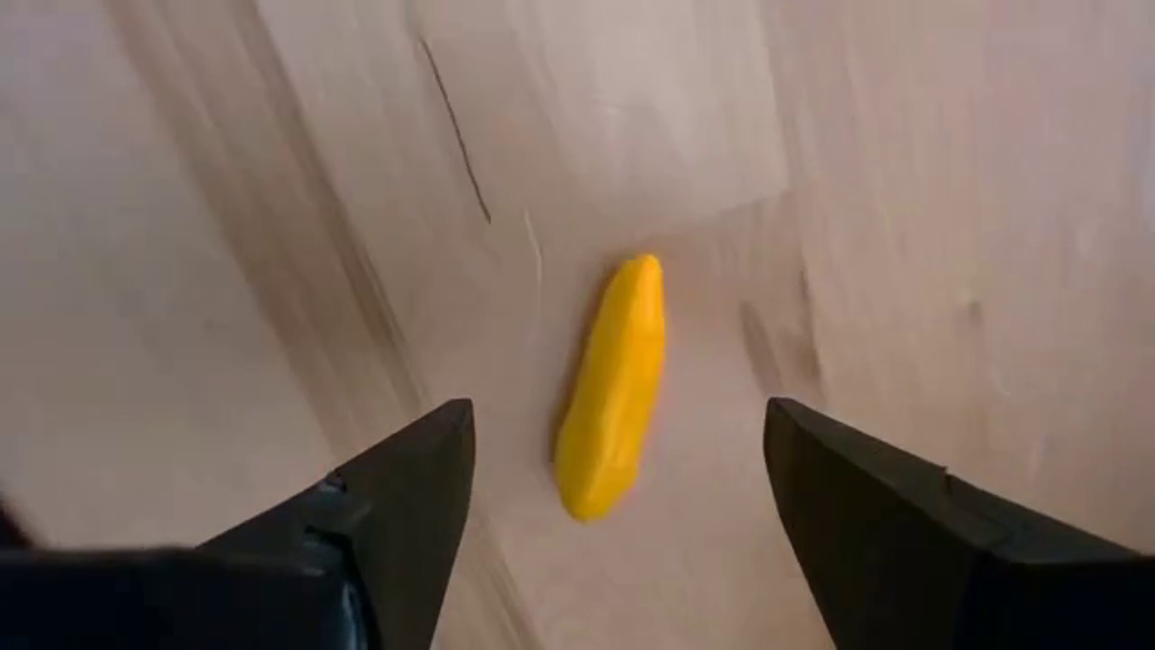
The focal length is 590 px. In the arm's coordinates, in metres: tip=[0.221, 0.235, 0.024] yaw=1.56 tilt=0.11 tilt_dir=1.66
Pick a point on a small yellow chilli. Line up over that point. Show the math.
Small yellow chilli: pixel (616, 390)
Spot straight below the gripper: (612, 368)
Gap right in the picture ≈ 0.001 m
Gap up in the picture ≈ -0.006 m
Picture right, in the arm's axes = (cos(yaw), sin(yaw)) = (cos(1.56), sin(1.56)) = (0.011, 1.000)
Picture up, in the arm's axes = (-sin(yaw), cos(yaw)) = (-1.000, 0.011)
Move = gap right × picture right + gap up × picture up = 0.001 × (0.011, 1.000) + (-0.006) × (-1.000, 0.011) = (0.006, 0.001) m
Goal = tip + move = (0.221, 0.235) + (0.006, 0.001) = (0.227, 0.236) m
Distance to move = √(0.006² + 0.001²) = 0.006 m
Lined up to begin with (within 0.02 m)? 0.006 < 0.02, so yes
